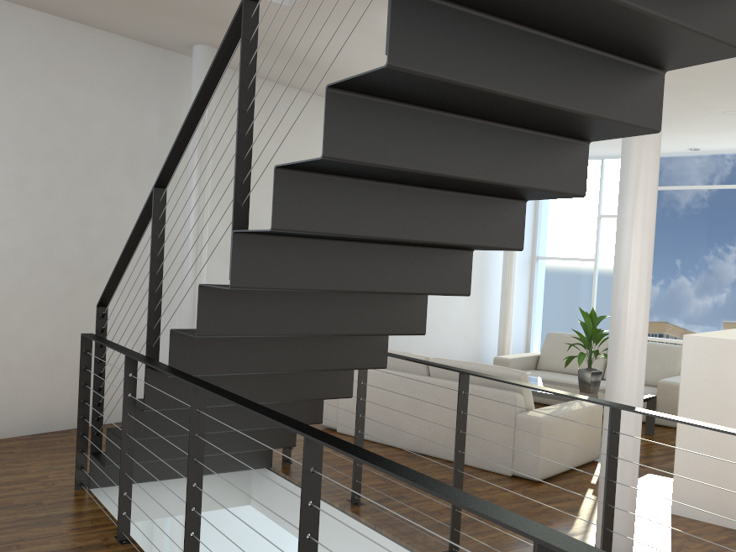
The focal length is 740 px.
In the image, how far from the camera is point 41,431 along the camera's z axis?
4.35 meters

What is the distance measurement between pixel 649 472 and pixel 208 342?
110 inches

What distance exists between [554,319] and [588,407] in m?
4.51

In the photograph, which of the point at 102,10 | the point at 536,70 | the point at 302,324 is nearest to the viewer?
the point at 536,70

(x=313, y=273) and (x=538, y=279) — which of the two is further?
(x=538, y=279)

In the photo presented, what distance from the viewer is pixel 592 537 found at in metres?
3.08

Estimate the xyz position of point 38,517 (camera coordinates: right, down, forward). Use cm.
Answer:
(-133, 97, 300)

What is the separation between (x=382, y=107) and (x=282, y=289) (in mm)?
683

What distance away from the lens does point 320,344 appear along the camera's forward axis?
2890 millimetres

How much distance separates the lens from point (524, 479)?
3.91 m

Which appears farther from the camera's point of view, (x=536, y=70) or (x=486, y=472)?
(x=486, y=472)

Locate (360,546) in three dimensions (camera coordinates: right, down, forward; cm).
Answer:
(-3, 116, 318)

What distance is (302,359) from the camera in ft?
9.35

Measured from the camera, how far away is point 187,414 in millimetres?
3116

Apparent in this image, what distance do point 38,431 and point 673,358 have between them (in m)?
4.73

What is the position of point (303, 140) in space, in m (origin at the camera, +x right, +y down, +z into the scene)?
(-0.50, -1.06, 5.85)

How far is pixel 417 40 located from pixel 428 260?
1079mm

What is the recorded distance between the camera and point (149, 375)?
2.77 meters

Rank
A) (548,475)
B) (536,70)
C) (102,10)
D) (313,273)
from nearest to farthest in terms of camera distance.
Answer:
(536,70) → (313,273) → (548,475) → (102,10)

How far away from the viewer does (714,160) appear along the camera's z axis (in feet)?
24.8

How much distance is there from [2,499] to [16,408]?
1156 mm

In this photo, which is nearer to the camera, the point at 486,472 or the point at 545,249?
the point at 486,472

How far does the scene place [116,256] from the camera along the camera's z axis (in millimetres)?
4668
